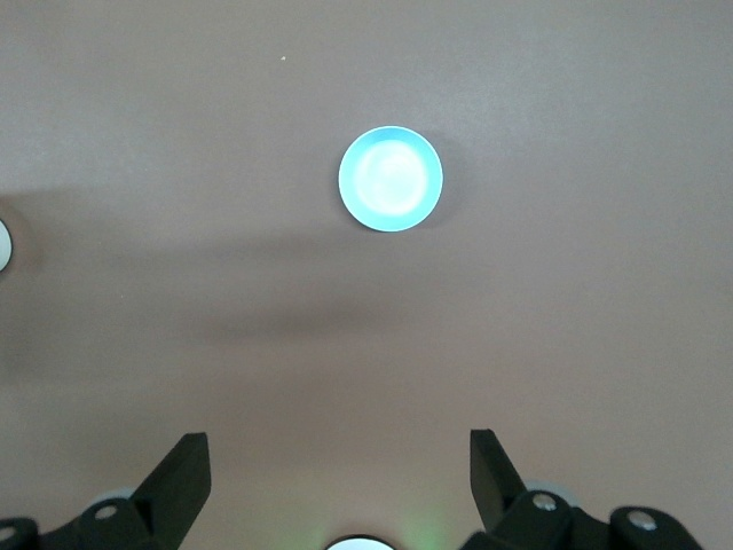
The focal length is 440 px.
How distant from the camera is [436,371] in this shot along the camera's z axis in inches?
23.98

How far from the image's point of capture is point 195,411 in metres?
0.64

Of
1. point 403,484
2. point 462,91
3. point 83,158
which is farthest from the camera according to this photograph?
point 403,484

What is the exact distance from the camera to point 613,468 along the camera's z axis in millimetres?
630

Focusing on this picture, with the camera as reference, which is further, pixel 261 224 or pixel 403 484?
pixel 403 484

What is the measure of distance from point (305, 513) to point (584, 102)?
0.69 metres

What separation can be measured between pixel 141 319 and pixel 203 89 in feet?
1.04

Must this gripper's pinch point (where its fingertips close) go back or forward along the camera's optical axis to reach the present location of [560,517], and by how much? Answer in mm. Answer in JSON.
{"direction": "back", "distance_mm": 66}

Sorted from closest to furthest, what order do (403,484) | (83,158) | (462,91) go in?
(462,91) < (83,158) < (403,484)

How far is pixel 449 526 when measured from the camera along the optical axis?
667mm

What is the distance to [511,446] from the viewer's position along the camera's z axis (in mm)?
630

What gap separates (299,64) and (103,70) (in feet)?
0.80

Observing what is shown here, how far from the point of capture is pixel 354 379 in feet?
2.03

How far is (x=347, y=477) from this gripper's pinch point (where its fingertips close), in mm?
547

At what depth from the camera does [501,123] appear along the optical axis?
531 mm

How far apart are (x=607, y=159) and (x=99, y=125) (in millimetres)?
633

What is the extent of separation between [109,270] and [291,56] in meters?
0.37

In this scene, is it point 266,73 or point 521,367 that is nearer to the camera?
point 266,73

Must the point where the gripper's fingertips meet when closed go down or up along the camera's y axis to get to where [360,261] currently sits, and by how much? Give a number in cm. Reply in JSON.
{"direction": "up", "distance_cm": 7.9}

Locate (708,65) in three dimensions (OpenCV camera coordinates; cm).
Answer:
(38.9, -24.2, 50.5)

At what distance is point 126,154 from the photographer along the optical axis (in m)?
0.56

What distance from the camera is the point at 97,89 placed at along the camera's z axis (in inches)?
21.45

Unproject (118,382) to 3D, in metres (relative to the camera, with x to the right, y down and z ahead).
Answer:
(-0.364, 0.153, 0.639)

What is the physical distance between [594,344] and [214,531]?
0.64 metres

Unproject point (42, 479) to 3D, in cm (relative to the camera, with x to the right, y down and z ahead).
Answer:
(-50.8, 31.6, 68.5)

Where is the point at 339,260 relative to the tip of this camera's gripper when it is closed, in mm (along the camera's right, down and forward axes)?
(-28, -81, 417)
